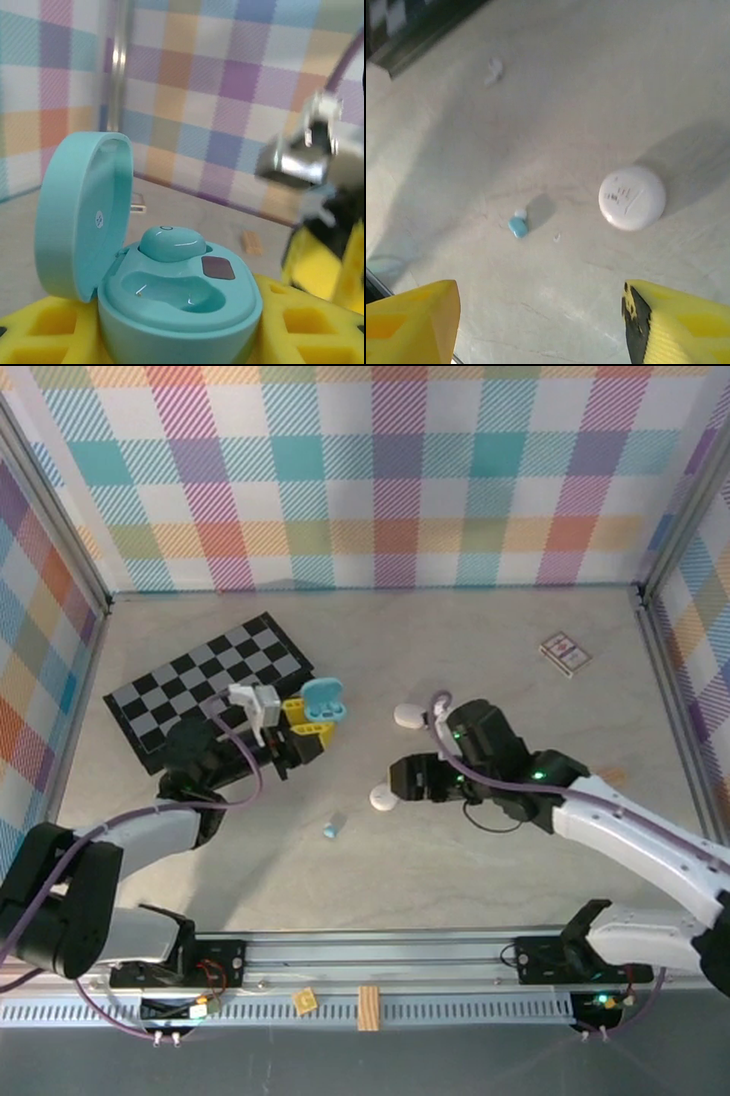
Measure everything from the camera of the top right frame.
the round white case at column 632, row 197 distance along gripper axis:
12.2 centimeters
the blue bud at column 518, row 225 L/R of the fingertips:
left
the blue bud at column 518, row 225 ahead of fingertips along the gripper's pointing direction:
16.6 centimeters
